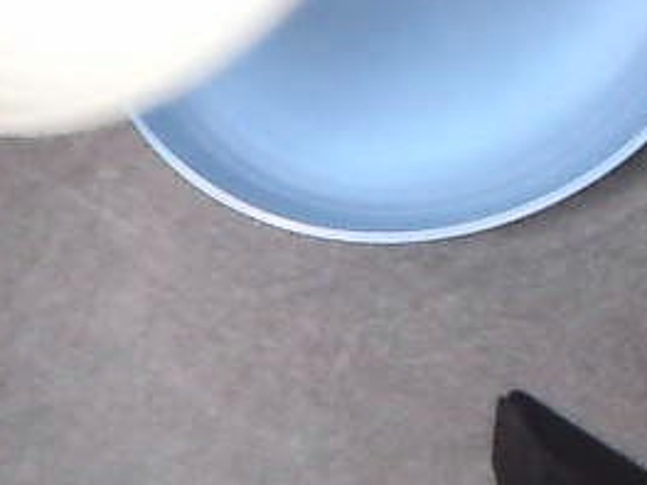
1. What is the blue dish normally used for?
It is normally used for holding or serving food.
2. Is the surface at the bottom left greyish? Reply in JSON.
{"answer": "yes"}
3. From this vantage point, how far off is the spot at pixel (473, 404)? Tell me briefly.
Roughly 326 mm.
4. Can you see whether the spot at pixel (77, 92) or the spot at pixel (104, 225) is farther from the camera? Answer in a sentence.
The spot at pixel (104, 225) sits farther back.
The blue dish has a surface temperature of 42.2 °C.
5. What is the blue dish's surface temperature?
The blue dish's surface temperature is 42.2 °C.
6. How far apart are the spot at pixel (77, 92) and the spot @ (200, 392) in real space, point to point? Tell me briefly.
Around 112 mm.
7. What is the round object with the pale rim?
It looks like a plate or shallow bowl.
